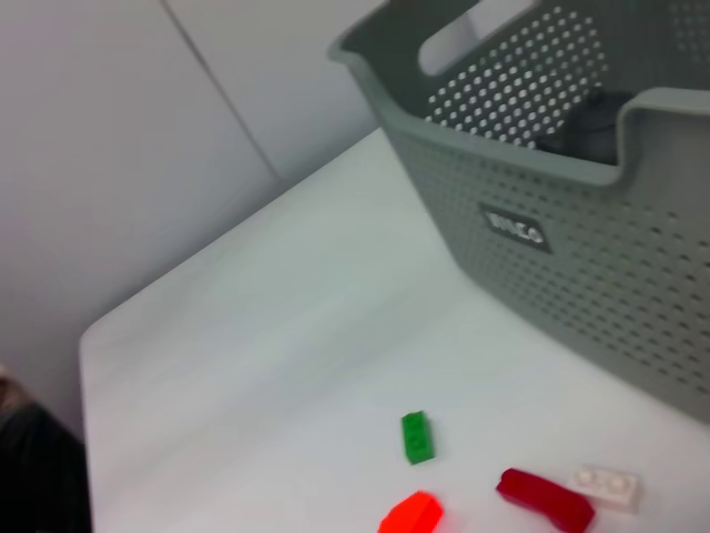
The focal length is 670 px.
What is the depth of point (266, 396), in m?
0.523
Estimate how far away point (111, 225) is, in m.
0.775
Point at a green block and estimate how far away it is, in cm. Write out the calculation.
Pixel: (415, 424)
Edge pixels: (404, 440), (431, 434)
Apparent size = √((431 − 404)² + (440 − 434)²) = 28 px
Physical size ≈ 1.7 cm
Distance = focal length × physical size ÷ apparent size = 670 × 1.7 ÷ 28 = 40.7 cm
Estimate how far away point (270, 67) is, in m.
0.793
